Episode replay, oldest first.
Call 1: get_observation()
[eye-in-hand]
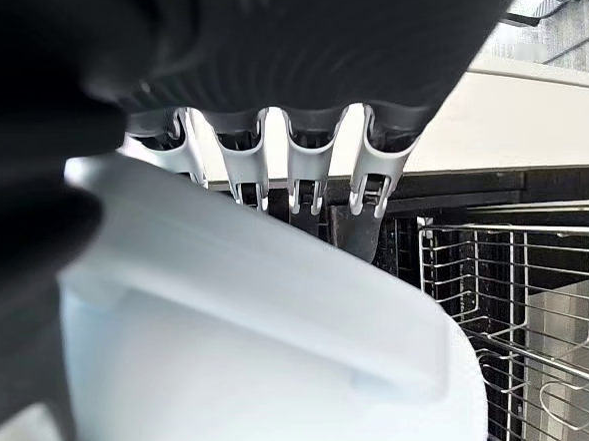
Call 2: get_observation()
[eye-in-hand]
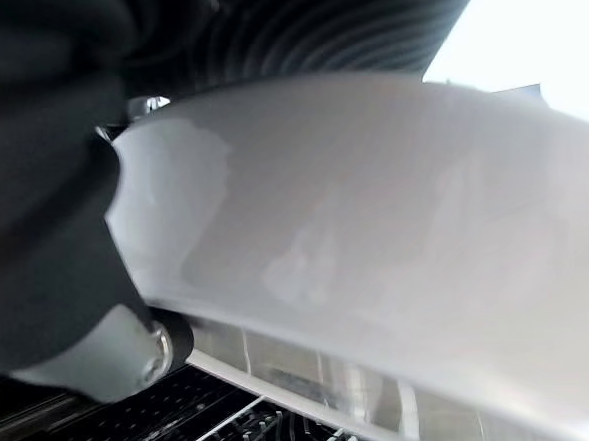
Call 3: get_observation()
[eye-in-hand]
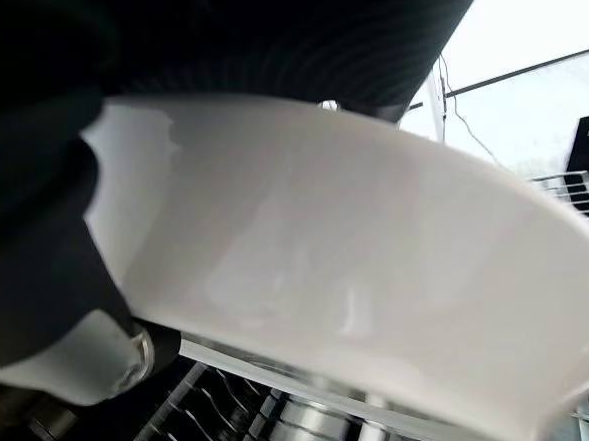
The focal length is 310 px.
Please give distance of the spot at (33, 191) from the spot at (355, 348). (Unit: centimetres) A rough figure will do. The spot at (33, 191) and the spot at (355, 348) sit about 7 centimetres from each other.
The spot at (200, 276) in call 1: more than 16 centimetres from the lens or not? nope
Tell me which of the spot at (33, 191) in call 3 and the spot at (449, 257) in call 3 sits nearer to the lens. Between the spot at (33, 191) in call 3 and the spot at (449, 257) in call 3, the lens is nearest to the spot at (33, 191) in call 3.
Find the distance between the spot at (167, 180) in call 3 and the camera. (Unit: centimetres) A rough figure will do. The range from the camera to the spot at (167, 180) in call 3 is 7 centimetres.
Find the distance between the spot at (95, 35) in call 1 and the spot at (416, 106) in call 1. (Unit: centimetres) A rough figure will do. The direct distance between the spot at (95, 35) in call 1 and the spot at (416, 106) in call 1 works out to 7 centimetres.
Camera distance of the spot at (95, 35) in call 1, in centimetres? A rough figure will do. Along the camera's viewing axis, the spot at (95, 35) in call 1 is 5 centimetres out.
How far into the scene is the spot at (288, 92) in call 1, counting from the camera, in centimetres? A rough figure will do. The spot at (288, 92) in call 1 sits 7 centimetres from the camera.
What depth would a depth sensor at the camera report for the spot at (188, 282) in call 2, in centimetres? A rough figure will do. Looking through the camera, the spot at (188, 282) in call 2 is about 8 centimetres away.
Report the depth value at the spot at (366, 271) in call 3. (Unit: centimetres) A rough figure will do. The spot at (366, 271) in call 3 is at a depth of 7 centimetres.
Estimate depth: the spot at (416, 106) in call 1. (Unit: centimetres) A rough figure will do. The camera sees the spot at (416, 106) in call 1 at a depth of 8 centimetres.
